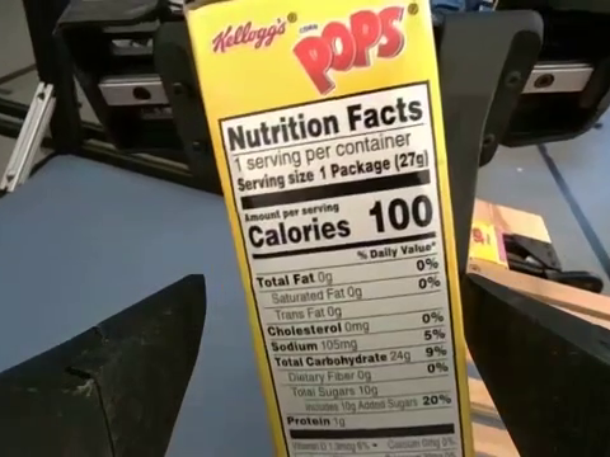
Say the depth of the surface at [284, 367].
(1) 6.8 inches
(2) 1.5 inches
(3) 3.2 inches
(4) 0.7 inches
3
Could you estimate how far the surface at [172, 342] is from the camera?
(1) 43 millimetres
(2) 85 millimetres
2
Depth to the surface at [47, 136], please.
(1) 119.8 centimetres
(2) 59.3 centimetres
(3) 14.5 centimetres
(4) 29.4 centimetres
2
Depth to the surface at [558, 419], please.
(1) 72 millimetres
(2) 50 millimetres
1
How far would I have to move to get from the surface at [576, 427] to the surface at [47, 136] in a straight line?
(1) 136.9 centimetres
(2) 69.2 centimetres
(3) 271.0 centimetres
2
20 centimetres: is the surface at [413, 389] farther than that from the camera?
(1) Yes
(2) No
2
